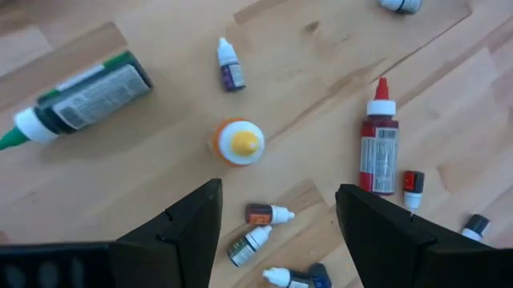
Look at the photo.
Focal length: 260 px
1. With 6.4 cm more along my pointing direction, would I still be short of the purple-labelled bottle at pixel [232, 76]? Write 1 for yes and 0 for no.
1
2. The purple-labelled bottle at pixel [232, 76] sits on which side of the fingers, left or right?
Left.
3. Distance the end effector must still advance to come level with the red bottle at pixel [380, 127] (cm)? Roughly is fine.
About 15 cm.
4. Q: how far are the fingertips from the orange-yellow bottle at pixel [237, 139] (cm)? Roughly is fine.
About 5 cm.
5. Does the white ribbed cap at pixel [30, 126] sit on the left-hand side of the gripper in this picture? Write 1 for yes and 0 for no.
1
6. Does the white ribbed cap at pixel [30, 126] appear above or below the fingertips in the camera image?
Above.
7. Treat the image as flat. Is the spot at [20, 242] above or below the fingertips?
Below.
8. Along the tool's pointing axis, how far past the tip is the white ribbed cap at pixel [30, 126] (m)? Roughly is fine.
About 0.08 m.
